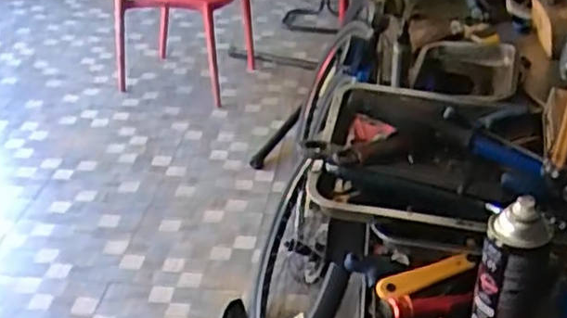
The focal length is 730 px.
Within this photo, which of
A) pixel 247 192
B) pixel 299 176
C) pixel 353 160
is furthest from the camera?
pixel 247 192

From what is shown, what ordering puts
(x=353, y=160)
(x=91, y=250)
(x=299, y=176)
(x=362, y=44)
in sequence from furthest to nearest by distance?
(x=91, y=250) > (x=299, y=176) > (x=362, y=44) > (x=353, y=160)

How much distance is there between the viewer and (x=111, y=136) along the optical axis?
291.9 centimetres

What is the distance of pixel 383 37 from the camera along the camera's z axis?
1489mm

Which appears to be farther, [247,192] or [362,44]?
[247,192]

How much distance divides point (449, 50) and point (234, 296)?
107.5 cm

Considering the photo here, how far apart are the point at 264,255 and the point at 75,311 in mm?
574

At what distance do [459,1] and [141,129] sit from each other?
1.54 metres

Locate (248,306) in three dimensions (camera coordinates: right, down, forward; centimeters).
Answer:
(-10.3, 43.3, 213.7)

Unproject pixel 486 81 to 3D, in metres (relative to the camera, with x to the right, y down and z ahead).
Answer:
(0.392, -0.151, 1.383)

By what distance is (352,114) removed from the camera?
1006mm

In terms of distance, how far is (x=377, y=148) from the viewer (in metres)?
0.95

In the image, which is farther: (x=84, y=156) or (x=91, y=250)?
(x=84, y=156)

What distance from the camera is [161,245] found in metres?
2.46

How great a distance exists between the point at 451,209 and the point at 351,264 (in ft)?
0.45

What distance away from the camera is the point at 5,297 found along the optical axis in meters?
2.15

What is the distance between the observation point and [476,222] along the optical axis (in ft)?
2.75

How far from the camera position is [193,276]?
7.115ft

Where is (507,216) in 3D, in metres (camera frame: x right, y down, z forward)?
(0.220, 0.056, 0.699)

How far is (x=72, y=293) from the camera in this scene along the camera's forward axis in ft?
7.07

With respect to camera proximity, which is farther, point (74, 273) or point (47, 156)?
point (47, 156)

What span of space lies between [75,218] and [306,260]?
38.65 inches

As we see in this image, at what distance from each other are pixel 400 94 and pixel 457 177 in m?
0.26
